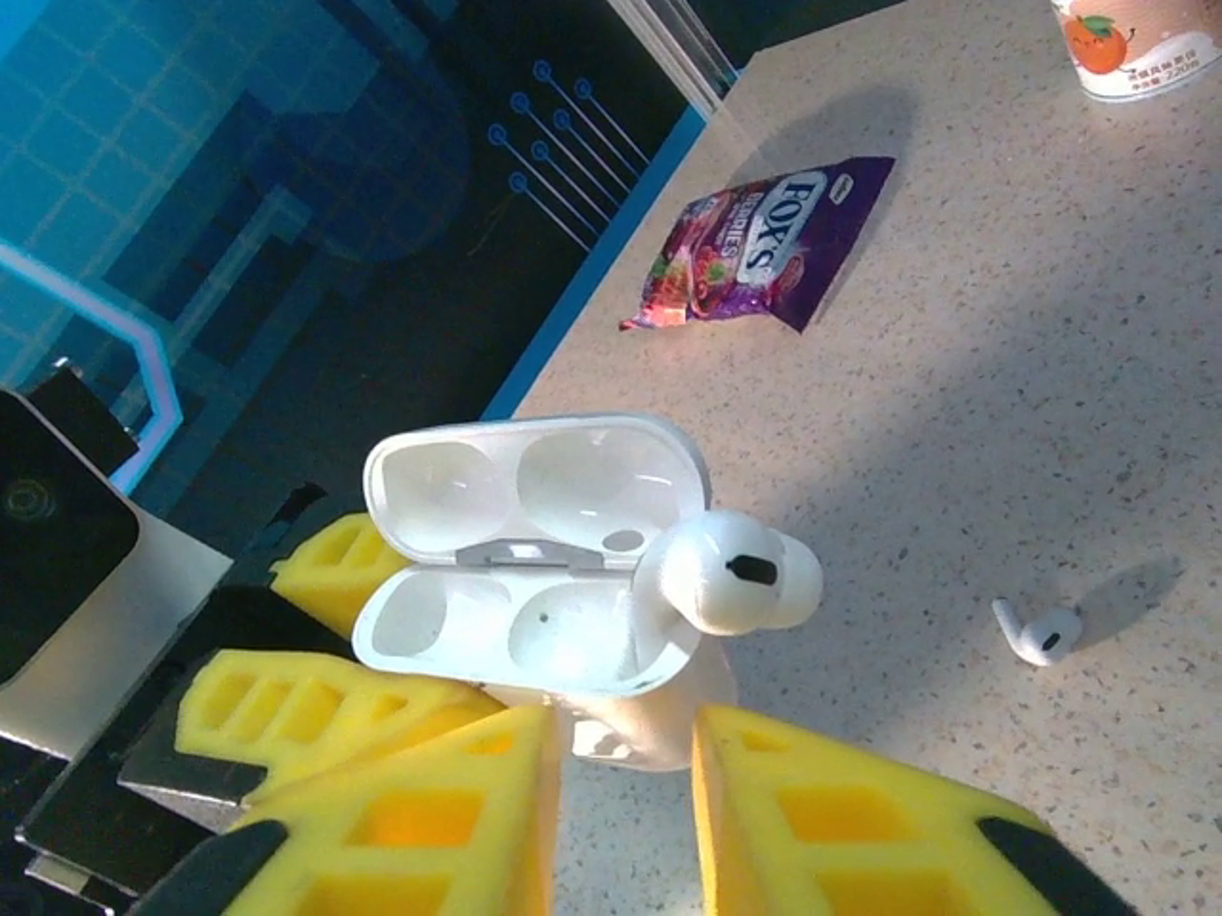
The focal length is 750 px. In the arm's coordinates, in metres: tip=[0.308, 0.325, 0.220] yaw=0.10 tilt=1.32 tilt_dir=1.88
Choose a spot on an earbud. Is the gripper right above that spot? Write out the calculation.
Earbud: at (1045, 640)
Spot straight below the gripper: (624, 743)
Error right in the image ~ 0.025 m
Error up in the image ~ 0.093 m
Image right, in the arm's axes = (cos(yaw), sin(yaw)) = (cos(0.10), sin(0.10)) = (0.995, 0.100)
Image up, in the arm's axes = (-sin(yaw), cos(yaw)) = (-0.100, 0.995)
Move = error right * image right + error up * image up = 0.025 * (0.995, 0.100) + 0.093 * (-0.100, 0.995) = (0.016, 0.095) m
New position = tip + move = (0.308, 0.325) + (0.016, 0.095) = (0.324, 0.420) m
Length of the move = sqrt(0.016**2 + 0.095**2) = 0.096 m
Lined up (within 0.02 m)? 0.096 >= 0.02, so no
